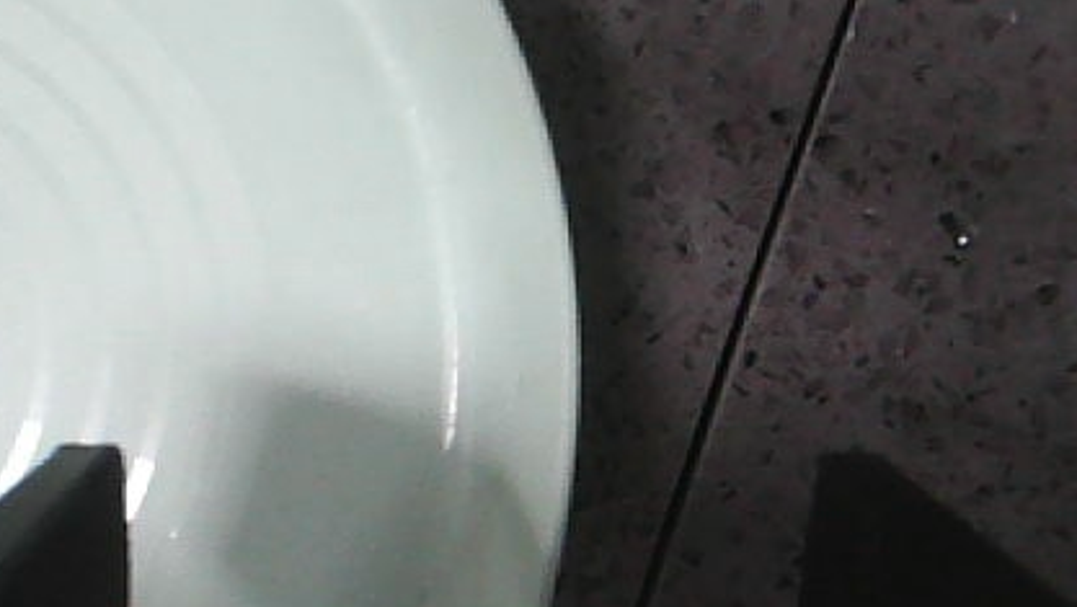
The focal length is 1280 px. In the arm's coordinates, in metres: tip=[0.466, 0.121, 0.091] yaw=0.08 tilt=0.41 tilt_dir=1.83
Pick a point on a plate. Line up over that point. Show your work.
Plate: at (96, 107)
Going straight down, the gripper lands at: (479, 477)
Error right in the picture ≈ -0.049 m
Error up in the picture ≈ 0.045 m
Picture right, in the arm's axes = (cos(yaw), sin(yaw)) = (cos(0.08), sin(0.08)) = (0.997, 0.080)
Picture up, in the arm's axes = (-sin(yaw), cos(yaw)) = (-0.080, 0.997)
Move = error right · picture right + error up · picture up = -0.049 · (0.997, 0.080) + 0.045 · (-0.080, 0.997) = (-0.052, 0.041) m
New position = tip + move = (0.466, 0.121) + (-0.052, 0.041) = (0.414, 0.162) m
Distance to move = √((-0.052)² + 0.041²) = 0.066 m
Lined up before moving (within 0.02 m)? 0.066 ≥ 0.02, so no
